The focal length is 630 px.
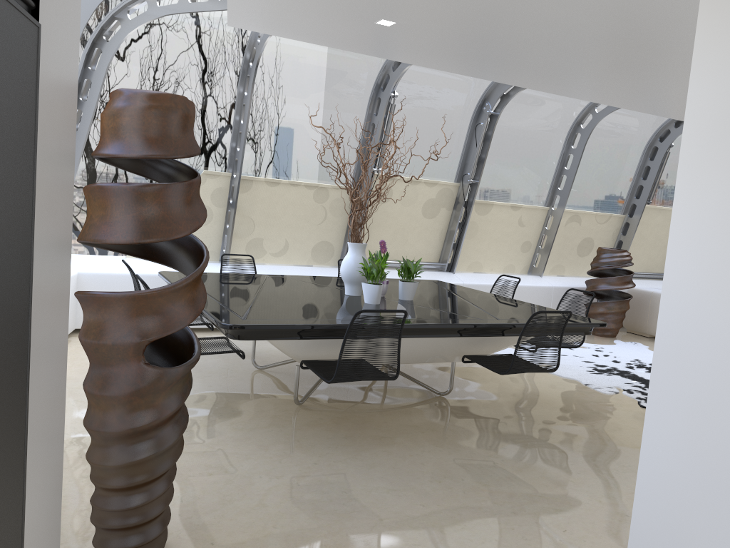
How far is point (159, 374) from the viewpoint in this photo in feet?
7.68

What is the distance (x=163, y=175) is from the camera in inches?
103

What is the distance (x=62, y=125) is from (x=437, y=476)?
2.74 meters

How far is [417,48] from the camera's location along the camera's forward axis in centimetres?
553

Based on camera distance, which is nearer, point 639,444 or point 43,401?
point 43,401

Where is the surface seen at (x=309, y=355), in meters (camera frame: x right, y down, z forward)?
(-0.38, 0.56, 4.32)

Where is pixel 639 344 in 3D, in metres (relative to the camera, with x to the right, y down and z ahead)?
(3.64, 0.93, 8.40)

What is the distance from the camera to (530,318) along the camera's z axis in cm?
411

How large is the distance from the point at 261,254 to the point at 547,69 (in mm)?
3760

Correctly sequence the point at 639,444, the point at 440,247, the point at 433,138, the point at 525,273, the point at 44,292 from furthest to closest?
1. the point at 525,273
2. the point at 440,247
3. the point at 433,138
4. the point at 639,444
5. the point at 44,292

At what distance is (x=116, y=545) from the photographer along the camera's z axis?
2.44 m

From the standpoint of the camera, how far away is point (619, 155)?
927cm

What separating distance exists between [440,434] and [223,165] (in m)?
4.10

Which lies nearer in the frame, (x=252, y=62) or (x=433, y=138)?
(x=252, y=62)

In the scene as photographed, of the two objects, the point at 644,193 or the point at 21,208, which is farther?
the point at 644,193

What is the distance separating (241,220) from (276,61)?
1789 mm

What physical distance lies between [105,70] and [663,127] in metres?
7.50

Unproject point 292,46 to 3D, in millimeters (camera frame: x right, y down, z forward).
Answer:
(-753, -2362, 6575)

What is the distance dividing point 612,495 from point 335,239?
4.95 m

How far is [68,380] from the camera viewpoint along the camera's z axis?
477cm

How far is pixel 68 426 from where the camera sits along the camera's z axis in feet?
12.7

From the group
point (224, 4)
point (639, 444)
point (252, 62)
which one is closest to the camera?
point (639, 444)

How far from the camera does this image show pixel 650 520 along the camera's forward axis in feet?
7.85
